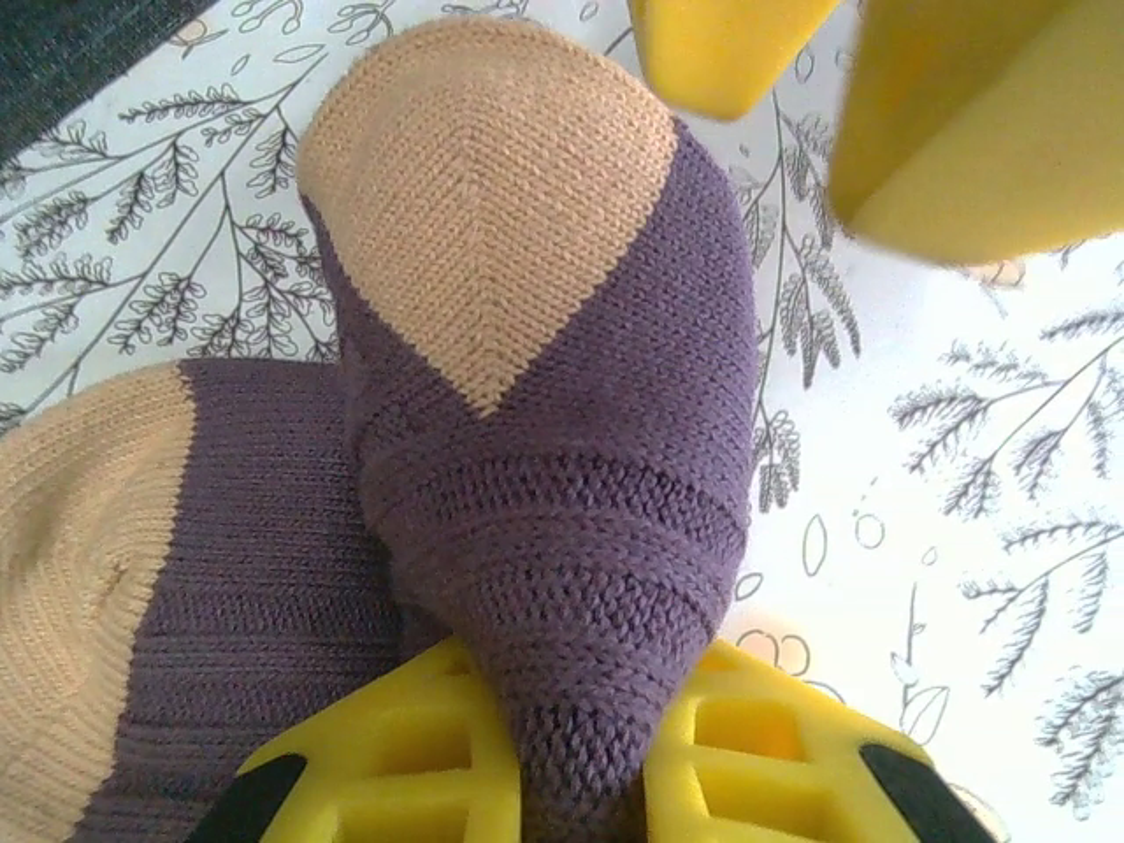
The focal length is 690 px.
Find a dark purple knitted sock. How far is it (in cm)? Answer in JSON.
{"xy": [536, 264], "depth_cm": 7.8}
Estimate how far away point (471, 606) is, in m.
0.072
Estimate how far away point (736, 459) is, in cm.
8.1
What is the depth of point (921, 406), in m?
0.136
